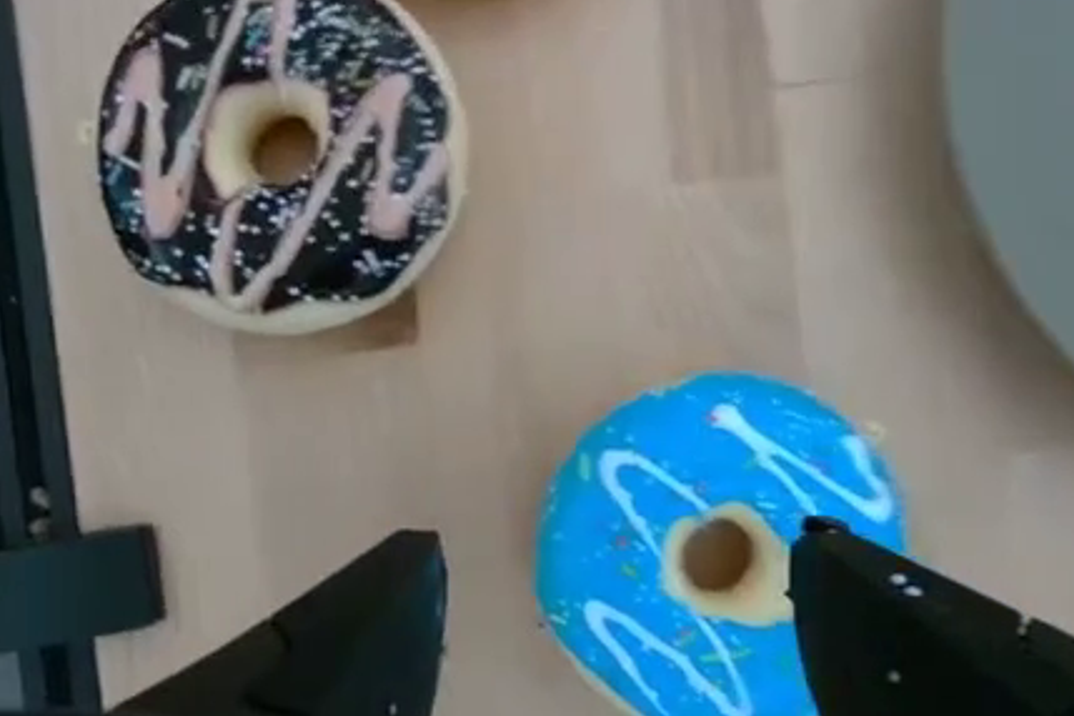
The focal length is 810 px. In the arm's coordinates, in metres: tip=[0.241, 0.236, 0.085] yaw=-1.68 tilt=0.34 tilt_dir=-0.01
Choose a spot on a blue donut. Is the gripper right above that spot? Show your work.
Blue donut: pixel (727, 451)
Going straight down, the gripper lands at: (600, 491)
Offset right in the image ≈ 0.025 m
Offset up in the image ≈ 0.009 m
Image right, in the arm's axes = (cos(yaw), sin(yaw)) = (cos(-1.68), sin(-1.68)) = (-0.109, -0.994)
Image up, in the arm's axes = (-sin(yaw), cos(yaw)) = (0.994, -0.109)
Move = offset right × image right + offset up × image up = 0.025 × (-0.109, -0.994) + 0.009 × (0.994, -0.109) = (0.006, -0.026) m
New position = tip + move = (0.241, 0.236) + (0.006, -0.026) = (0.247, 0.210) m
Distance to move = √(0.006² + (-0.026)²) = 0.027 m
Lined up (within 0.02 m)? 0.027 ≥ 0.02, so no
